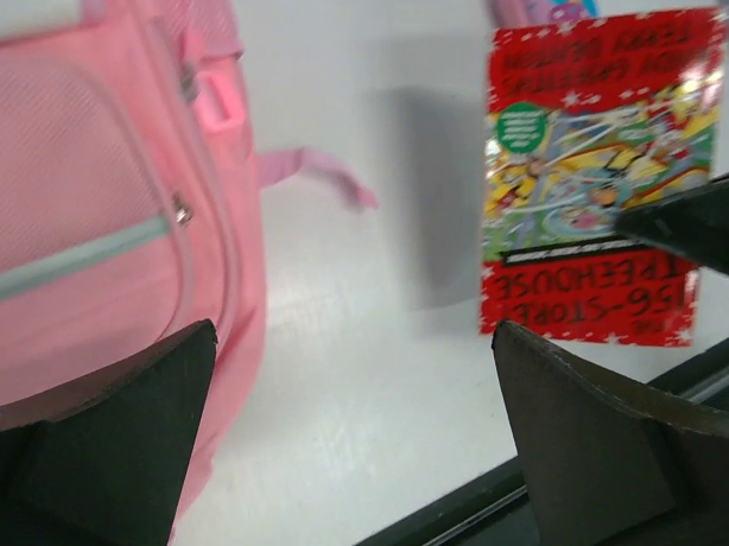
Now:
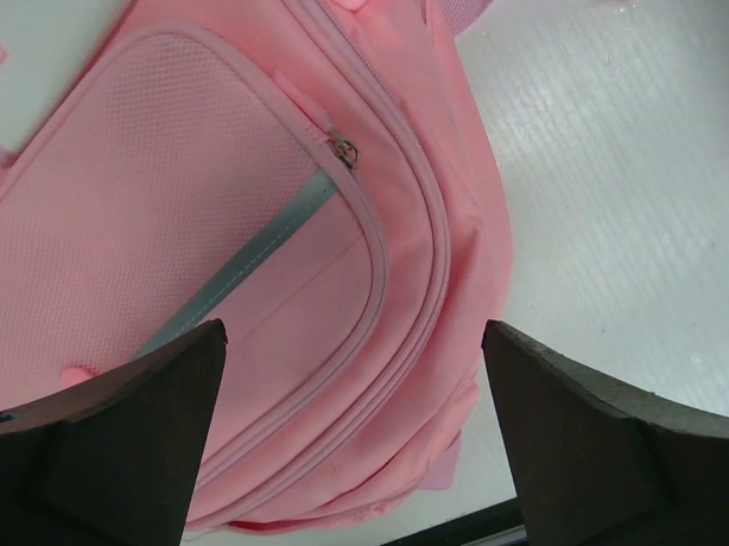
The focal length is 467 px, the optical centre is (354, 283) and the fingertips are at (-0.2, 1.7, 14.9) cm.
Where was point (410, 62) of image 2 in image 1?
[236, 181]
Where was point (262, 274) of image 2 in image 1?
[57, 286]
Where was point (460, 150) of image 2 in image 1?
[255, 251]
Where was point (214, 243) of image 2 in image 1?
[15, 246]
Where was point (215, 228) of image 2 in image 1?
[25, 232]
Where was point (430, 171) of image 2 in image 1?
[235, 256]
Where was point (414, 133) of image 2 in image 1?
[231, 226]
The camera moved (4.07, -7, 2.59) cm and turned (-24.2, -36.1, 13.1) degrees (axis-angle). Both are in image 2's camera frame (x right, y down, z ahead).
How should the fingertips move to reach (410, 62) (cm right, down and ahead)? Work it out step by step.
Match in image 1: (236, 181)
Lens distortion: small
Corrected for the turn = (236, 181) rotated by (24.2, 36.1, -13.1) degrees = (497, -74)
Shift in y = -74 - 62 = -136 px
Pixels from centre = -74 - 283 = -357 px
Depth = (focal length * move down - pixels from centre * move ahead) / shift = (467 * (-7) - (-357) * 2.59) / (-136) = (-3269 - (-924.63)) / (-136) = -2344.37 / (-136) = 17.2 cm
Right of the camera = (x - centre x) * depth / focal length = (410 - 354) * 17.2 / 467 = 2.1 cm
Down from the camera = (y - centre y) * depth / focal length = (62 - 283) * 17.2 / 467 = -8.1 cm
Offset = (right, down, depth) - fingertips = (2.1, -8.1, 17.2) - (-0.2, 1.7, 14.9) = (2.3, -9.8, 2.3) cm
Is that point where the fingertips would close? no
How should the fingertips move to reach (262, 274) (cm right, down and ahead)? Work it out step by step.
Match in image 1: (57, 286)
Lens distortion: small
Corrected for the turn = (57, 286) rotated by (24.2, 36.1, -13.1) degrees = (363, 119)
Shift in y = 119 - 274 = -155 px
Pixels from centre = 119 - 283 = -164 px
Depth = (focal length * move down - pixels from centre * move ahead) / shift = (467 * (-7) - (-164) * 2.59) / (-155) = (-3269 - (-424.76)) / (-155) = -2844.24 / (-155) = 18.3 cm
Right of the camera = (x - centre x) * depth / focal length = (262 - 354) * 18.3 / 467 = -3.6 cm
Down from the camera = (y - centre y) * depth / focal length = (274 - 283) * 18.3 / 467 = -0.4 cm
Offset = (right, down, depth) - fingertips = (-3.6, -0.4, 18.3) - (-0.2, 1.7, 14.9) = (-3.4, -2.1, 3.4) cm
Is that point where the fingertips would close? no
